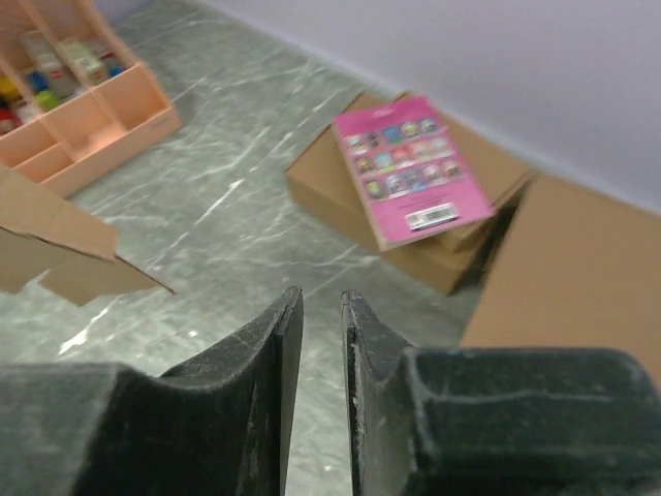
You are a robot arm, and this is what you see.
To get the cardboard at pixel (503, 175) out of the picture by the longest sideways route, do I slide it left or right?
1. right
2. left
2
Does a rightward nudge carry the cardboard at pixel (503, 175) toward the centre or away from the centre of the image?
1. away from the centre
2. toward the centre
1
